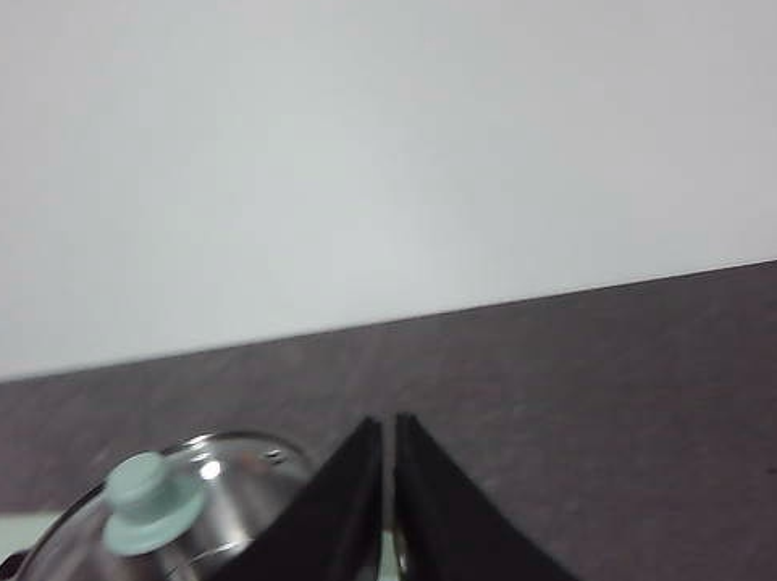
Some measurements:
- What translation, sideways and vertical only, points the jaws at the lid @ (163, 530)?
A. 10.0 cm left, then 15.9 cm up B. 10.0 cm right, then 15.9 cm down C. 10.0 cm right, then 15.9 cm up D. 10.0 cm left, then 15.9 cm down
- D
- From the tips of the fingers, how far forward along the approach axis is the lid @ (163, 530)?
A. 34.2 cm B. 16.2 cm C. 7.7 cm D. 3.6 cm
- B
